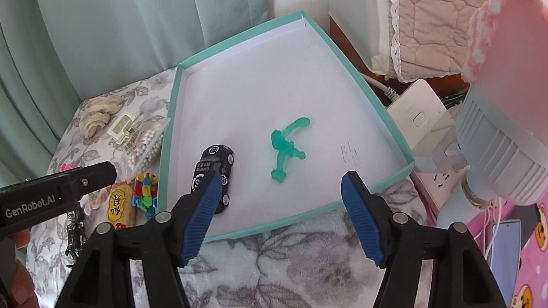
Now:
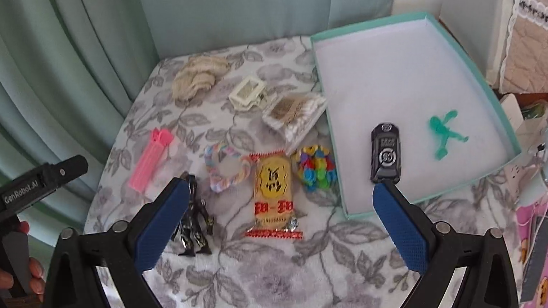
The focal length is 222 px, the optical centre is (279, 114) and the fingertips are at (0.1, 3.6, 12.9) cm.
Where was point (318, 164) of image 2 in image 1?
[142, 191]
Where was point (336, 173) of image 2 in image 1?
[161, 200]
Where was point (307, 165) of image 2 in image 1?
[135, 192]
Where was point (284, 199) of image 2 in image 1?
[120, 222]
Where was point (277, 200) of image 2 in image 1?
[116, 222]
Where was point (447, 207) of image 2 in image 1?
[298, 242]
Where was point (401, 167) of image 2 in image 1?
[231, 195]
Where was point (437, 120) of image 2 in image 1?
[278, 134]
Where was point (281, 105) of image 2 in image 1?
[133, 136]
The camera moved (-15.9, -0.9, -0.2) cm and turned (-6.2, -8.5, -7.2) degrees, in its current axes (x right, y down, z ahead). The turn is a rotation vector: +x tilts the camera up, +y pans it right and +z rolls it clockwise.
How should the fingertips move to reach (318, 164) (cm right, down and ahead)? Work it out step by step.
Match in image 1: (142, 191)
Lens distortion: too large to triangulate
Depth ~ 21.8 cm
Right of the camera ~ 4.0 cm
Down from the camera ~ 5.0 cm
From the fingertips = (right, down, depth) - fingertips = (4.0, 5.0, 21.8) - (0.1, 3.6, 12.9) = (3.9, 1.4, 8.9) cm
Between the fingers? no
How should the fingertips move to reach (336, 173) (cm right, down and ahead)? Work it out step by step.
Match in image 1: (161, 200)
Lens distortion: too large to triangulate
Depth ~ 22.0 cm
Right of the camera ~ 6.0 cm
Down from the camera ~ 6.1 cm
From the fingertips = (right, down, depth) - fingertips = (6.0, 6.1, 22.0) - (0.1, 3.6, 12.9) = (5.9, 2.5, 9.1) cm
Between the fingers? no
